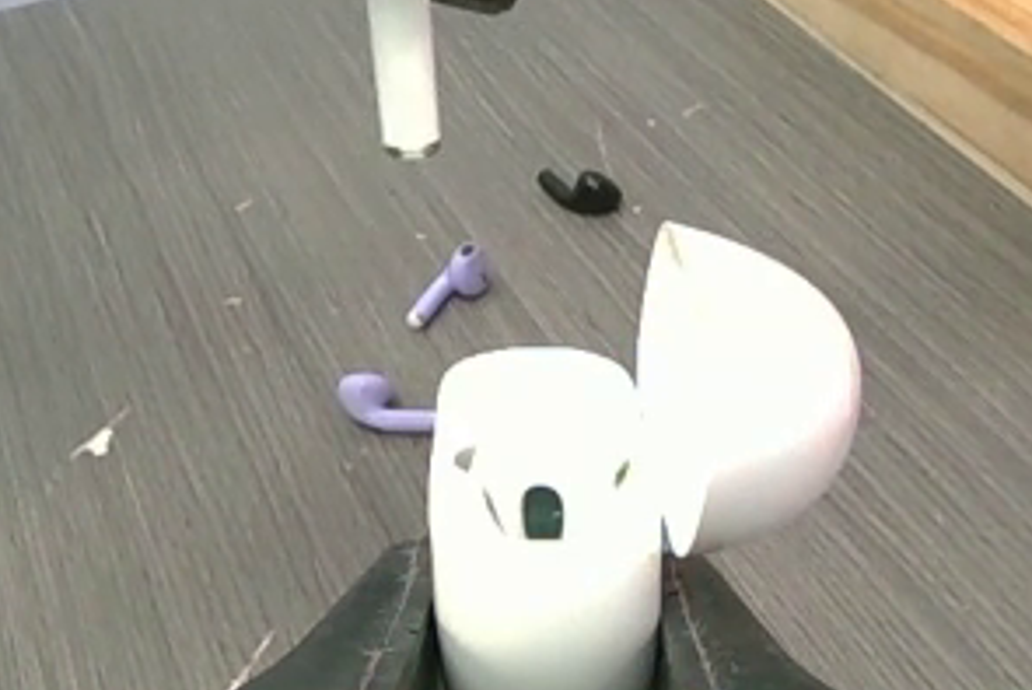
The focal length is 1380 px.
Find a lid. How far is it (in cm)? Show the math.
Pixel: (750, 383)
Endpoints: (638, 390), (858, 390)
Size in pixels = 858 - 638 = 220 px
Physical size: about 2.0 cm
Distance from the camera = focal length * physical size / size in pixels = 1380 * 2.0 / 220 = 12.5 cm
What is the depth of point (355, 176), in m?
0.489
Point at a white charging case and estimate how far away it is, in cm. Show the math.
Pixel: (571, 471)
Endpoints: (446, 665), (776, 261)
Size in pixels = sqrt((776 - 446)^2 + (665 - 261)^2) = 522 px
Physical size: about 4.8 cm
Distance from the camera = focal length * physical size / size in pixels = 1380 * 4.8 / 522 = 12.7 cm
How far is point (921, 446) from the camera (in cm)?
36.8
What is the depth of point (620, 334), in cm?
41.2
